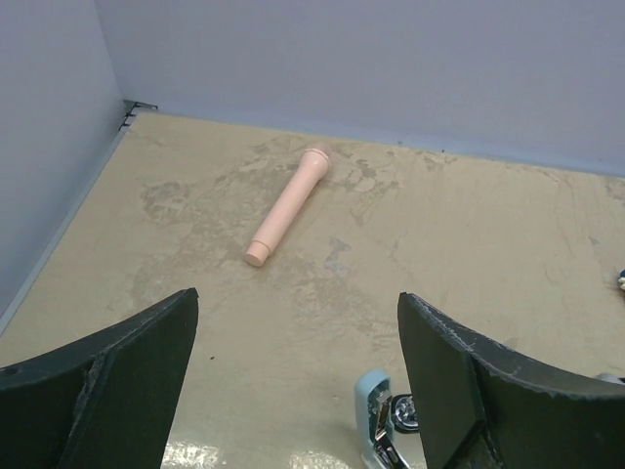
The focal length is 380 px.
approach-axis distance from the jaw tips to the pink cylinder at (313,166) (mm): 371
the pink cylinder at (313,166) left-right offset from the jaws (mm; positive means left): -4
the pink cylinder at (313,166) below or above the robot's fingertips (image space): above
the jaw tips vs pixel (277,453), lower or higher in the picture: higher
